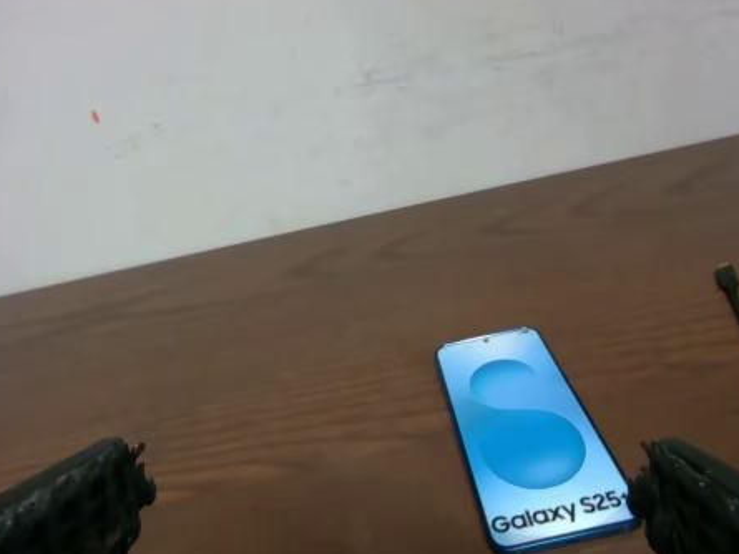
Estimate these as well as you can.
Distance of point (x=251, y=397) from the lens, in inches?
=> 15 inches
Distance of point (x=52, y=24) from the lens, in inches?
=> 20 inches
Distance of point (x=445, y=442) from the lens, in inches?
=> 12 inches
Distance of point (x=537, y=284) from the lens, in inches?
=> 17 inches
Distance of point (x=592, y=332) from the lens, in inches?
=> 15 inches
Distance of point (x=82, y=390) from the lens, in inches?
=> 17 inches
